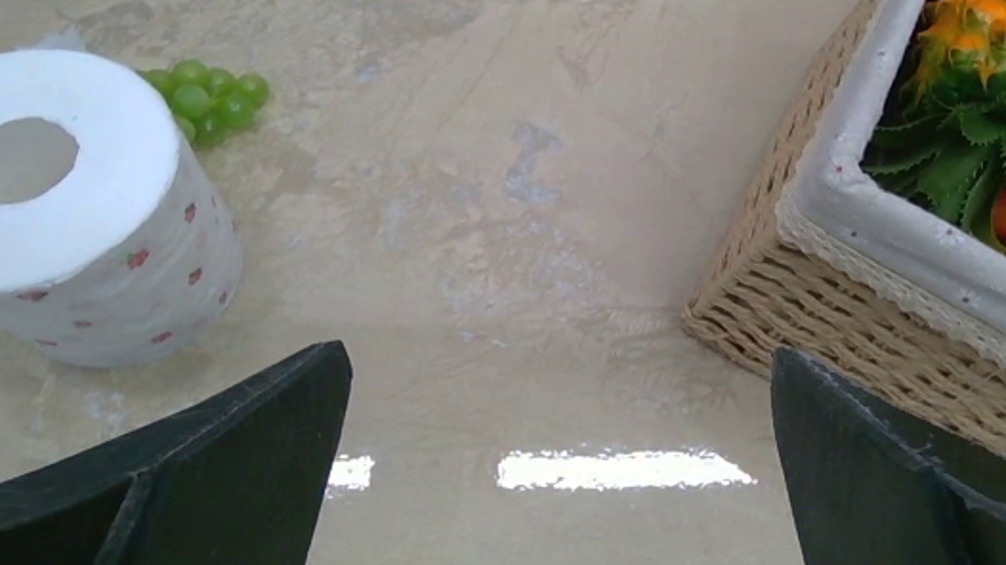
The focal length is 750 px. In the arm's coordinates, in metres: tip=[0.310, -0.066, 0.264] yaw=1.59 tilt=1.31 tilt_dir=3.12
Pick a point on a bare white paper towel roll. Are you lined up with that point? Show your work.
Bare white paper towel roll: pixel (109, 249)
Spot straight below the gripper: (495, 510)
Gap right in the picture ≈ -0.155 m
Gap up in the picture ≈ 0.077 m
Picture right, in the arm's axes = (cos(yaw), sin(yaw)) = (cos(1.59), sin(1.59)) = (-0.019, 1.000)
Picture up, in the arm's axes = (-sin(yaw), cos(yaw)) = (-1.000, -0.019)
Move = gap right · picture right + gap up · picture up = -0.155 · (-0.019, 1.000) + 0.077 · (-1.000, -0.019) = (-0.074, -0.156) m
Goal = tip + move = (0.310, -0.066) + (-0.074, -0.156) = (0.236, -0.222) m
Distance to move = √((-0.074)² + (-0.156)²) = 0.173 m
Lined up (within 0.02 m)? 0.173 ≥ 0.02, so no
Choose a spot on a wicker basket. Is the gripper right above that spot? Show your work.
Wicker basket: pixel (770, 296)
Spot straight below the gripper: (495, 510)
Gap right in the picture ≈ 0.121 m
Gap up in the picture ≈ 0.091 m
Picture right, in the arm's axes = (cos(yaw), sin(yaw)) = (cos(1.59), sin(1.59)) = (-0.019, 1.000)
Picture up, in the arm's axes = (-sin(yaw), cos(yaw)) = (-1.000, -0.019)
Move = gap right · picture right + gap up · picture up = 0.121 · (-0.019, 1.000) + 0.091 · (-1.000, -0.019) = (-0.093, 0.119) m
Goal = tip + move = (0.310, -0.066) + (-0.093, 0.119) = (0.217, 0.053) m
Distance to move = √((-0.093)² + 0.119²) = 0.151 m
Lined up (within 0.02 m)? 0.151 ≥ 0.02, so no
